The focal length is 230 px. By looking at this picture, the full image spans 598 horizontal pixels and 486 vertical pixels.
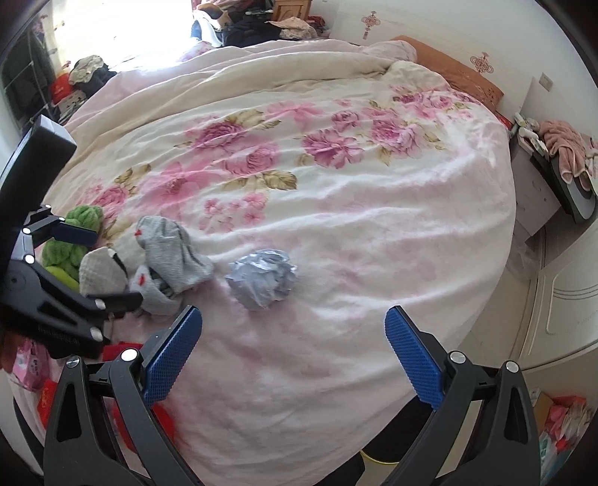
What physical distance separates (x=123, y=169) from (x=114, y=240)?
0.548ft

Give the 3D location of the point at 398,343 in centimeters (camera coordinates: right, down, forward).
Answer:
(5.0, 4.7, 9.5)

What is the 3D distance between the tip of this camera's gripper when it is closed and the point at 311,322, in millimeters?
83

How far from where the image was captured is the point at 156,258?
0.611 ft

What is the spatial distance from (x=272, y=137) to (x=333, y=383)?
35.5cm

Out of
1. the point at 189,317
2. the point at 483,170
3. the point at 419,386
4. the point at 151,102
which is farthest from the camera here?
the point at 151,102

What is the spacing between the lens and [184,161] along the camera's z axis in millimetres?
326

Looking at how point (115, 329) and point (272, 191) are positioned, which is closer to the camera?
point (115, 329)

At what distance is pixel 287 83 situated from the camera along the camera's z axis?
0.508 meters

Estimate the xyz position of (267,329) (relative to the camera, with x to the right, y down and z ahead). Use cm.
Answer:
(-2.5, 7.7, 19.9)

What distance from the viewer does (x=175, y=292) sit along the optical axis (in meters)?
0.180

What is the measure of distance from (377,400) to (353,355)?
5.7 cm

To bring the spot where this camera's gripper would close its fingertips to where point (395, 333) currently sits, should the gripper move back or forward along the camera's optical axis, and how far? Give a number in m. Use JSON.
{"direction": "back", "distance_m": 0.030}

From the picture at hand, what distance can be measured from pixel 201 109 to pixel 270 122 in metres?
0.178

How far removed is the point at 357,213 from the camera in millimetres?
269

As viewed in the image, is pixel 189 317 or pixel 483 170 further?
pixel 483 170

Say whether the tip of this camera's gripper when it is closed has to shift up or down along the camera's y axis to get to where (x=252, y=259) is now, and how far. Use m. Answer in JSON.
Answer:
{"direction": "up", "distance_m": 0.025}

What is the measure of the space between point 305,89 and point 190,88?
0.987 ft

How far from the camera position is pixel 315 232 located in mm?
250

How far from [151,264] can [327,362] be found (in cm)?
18.6

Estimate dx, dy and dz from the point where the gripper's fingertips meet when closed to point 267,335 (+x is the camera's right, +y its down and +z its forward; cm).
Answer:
(-2.5, 4.5, 6.7)

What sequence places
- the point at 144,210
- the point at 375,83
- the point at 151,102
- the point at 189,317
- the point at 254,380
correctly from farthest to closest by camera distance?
1. the point at 375,83
2. the point at 151,102
3. the point at 144,210
4. the point at 254,380
5. the point at 189,317

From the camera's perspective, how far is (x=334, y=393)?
171mm

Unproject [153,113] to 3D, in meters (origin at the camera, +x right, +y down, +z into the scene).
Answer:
(-0.345, -0.324, 0.416)

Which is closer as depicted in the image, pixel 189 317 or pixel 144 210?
pixel 189 317

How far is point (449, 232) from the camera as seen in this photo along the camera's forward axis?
25.6cm

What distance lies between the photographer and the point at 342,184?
296 millimetres
